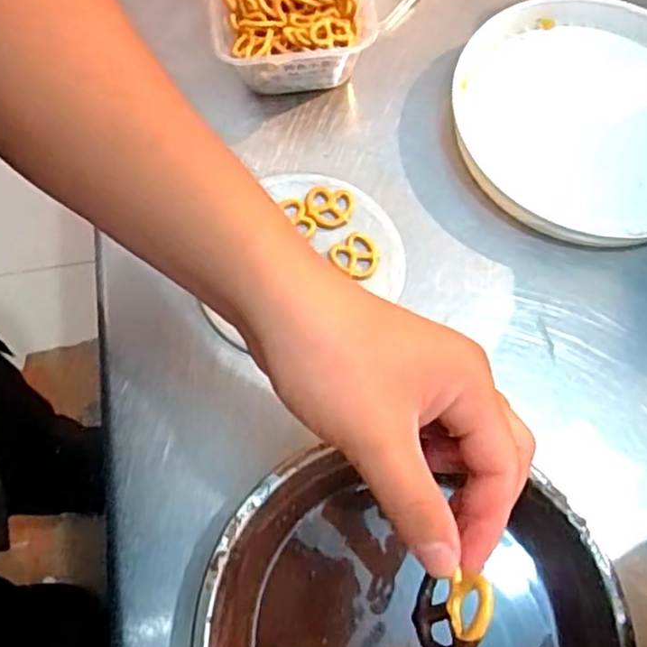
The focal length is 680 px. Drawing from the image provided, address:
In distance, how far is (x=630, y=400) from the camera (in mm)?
439

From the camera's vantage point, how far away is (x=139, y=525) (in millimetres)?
413

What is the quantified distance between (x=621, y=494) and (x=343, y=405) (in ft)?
0.891

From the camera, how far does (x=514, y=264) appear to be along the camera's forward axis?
1.510 feet

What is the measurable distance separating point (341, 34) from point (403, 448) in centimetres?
35.1

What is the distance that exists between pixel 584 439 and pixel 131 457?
0.280 metres

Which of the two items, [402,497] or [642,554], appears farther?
[642,554]

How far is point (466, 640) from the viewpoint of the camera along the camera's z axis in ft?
0.729

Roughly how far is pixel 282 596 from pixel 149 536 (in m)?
0.092

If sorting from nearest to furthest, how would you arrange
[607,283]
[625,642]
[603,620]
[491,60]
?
1. [625,642]
2. [603,620]
3. [607,283]
4. [491,60]

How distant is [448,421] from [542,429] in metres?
0.212

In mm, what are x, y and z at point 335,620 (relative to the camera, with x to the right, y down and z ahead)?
(6, 157, 372)

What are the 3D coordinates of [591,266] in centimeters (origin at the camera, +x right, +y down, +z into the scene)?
(18.3, -3.9, 45.9)

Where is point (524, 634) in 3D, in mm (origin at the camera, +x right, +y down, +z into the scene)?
(108, 166, 374)

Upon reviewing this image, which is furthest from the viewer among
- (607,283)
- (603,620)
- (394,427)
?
(607,283)

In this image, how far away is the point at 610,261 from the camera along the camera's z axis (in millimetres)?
461

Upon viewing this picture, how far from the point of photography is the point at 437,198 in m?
0.480

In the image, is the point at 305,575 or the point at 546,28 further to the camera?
the point at 546,28

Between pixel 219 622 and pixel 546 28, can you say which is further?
pixel 546 28

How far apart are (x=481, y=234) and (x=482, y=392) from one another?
0.254 meters

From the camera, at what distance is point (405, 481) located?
0.227 m

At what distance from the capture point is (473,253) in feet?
1.526

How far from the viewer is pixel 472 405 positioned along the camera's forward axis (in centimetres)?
23.7
